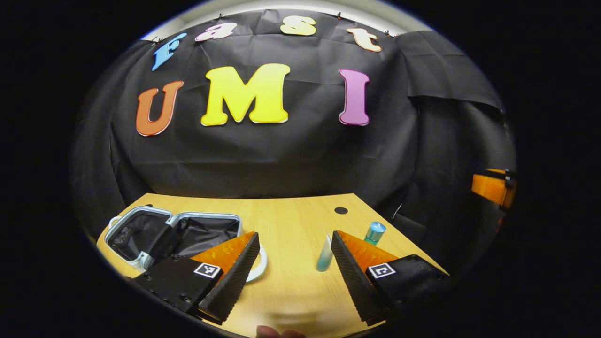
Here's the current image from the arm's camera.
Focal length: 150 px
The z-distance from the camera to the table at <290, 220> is 469 mm.
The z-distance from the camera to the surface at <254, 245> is 116 mm.
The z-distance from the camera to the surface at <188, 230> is 319 mm.
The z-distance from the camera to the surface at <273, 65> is 446 mm.
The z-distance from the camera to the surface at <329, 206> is 561 mm.
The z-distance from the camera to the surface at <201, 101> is 434 mm.
